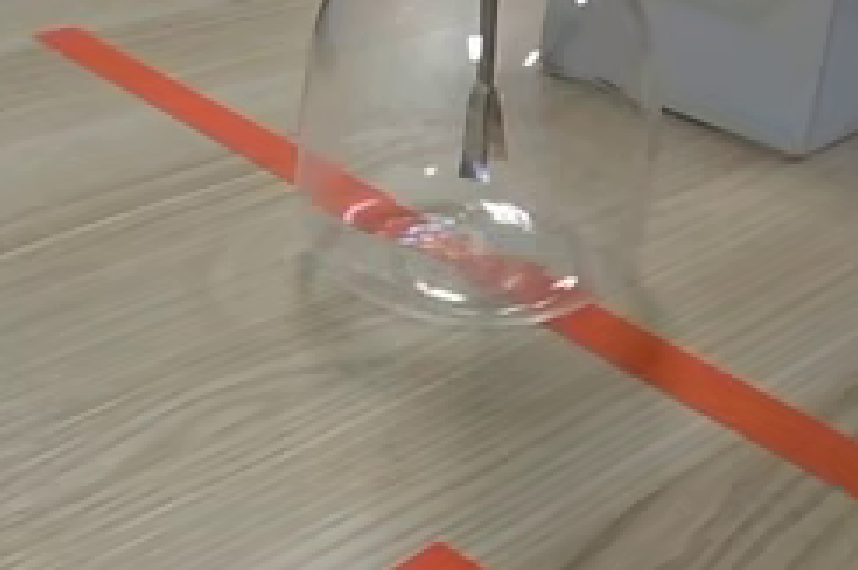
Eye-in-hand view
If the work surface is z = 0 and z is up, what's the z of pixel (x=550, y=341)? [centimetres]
~0 cm
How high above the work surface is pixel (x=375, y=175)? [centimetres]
~4 cm
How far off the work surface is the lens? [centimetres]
~18 cm
